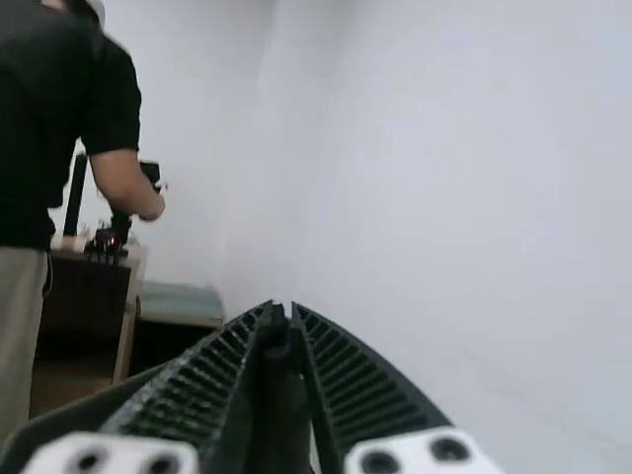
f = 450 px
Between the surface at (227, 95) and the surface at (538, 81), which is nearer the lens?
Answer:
The surface at (538, 81)
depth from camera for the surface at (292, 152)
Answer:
1.37 metres
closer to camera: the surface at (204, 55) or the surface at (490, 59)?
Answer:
The surface at (490, 59)
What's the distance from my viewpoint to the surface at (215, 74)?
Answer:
1.82 metres
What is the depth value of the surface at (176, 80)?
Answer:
1.80 metres
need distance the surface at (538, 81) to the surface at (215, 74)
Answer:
1.45 metres
